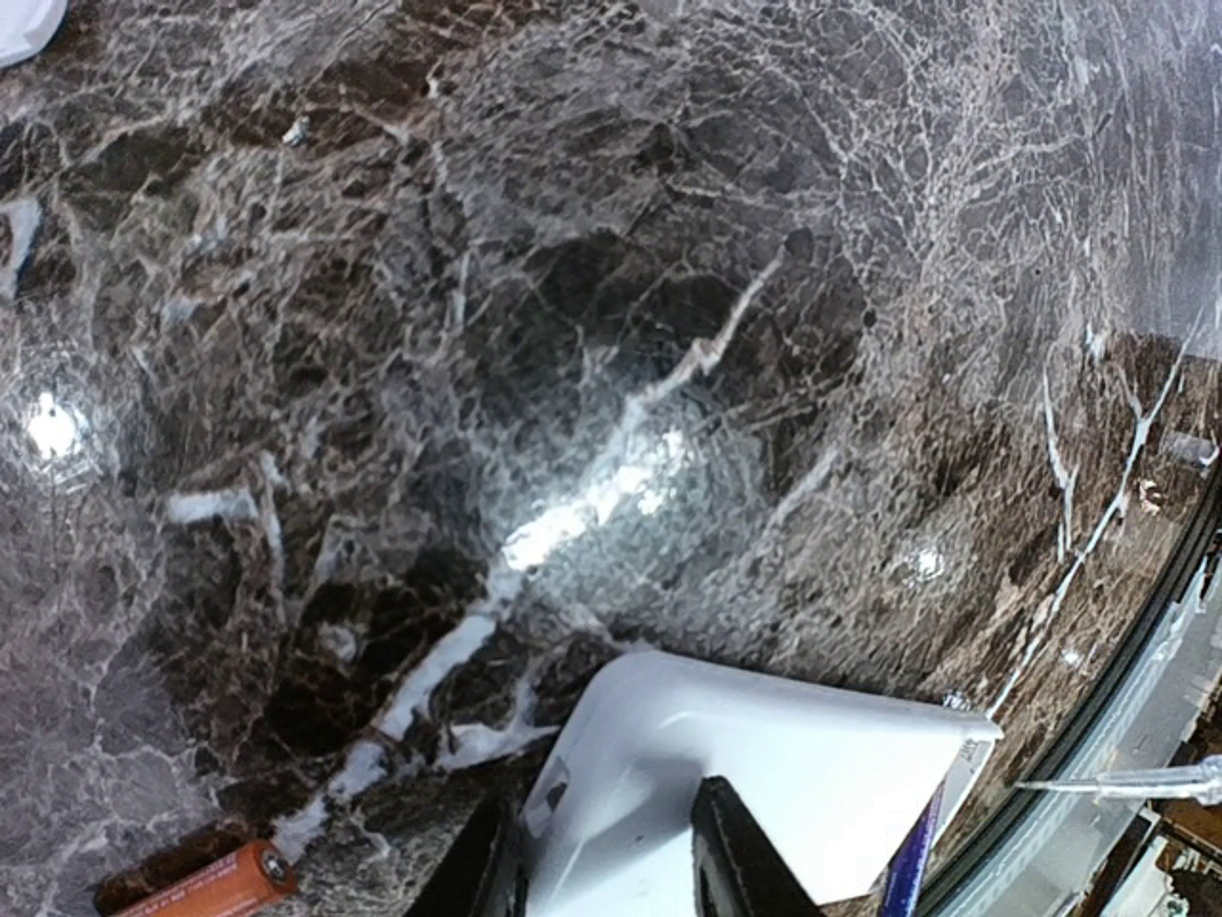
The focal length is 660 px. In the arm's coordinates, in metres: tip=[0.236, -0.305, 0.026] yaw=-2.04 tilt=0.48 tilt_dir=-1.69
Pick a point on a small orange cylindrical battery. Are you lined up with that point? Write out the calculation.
Small orange cylindrical battery: at (252, 877)
Spot straight below the gripper: (610, 808)
Error right in the image: about -0.056 m
Error up in the image: about -0.002 m
Image right, in the arm's axes = (cos(yaw), sin(yaw)) = (cos(-2.04), sin(-2.04)) = (-0.452, -0.892)
Image up, in the arm's axes = (-sin(yaw), cos(yaw)) = (0.892, -0.452)
Move = error right * image right + error up * image up = -0.056 * (-0.452, -0.892) + (-0.002) * (0.892, -0.452) = (0.024, 0.051) m
Target = tip + move = (0.236, -0.305) + (0.024, 0.051) = (0.260, -0.254) m
Distance to move = sqrt(0.024^2 + 0.051^2) = 0.056 m
Lined up (within 0.02 m)? 0.056 >= 0.02, so no
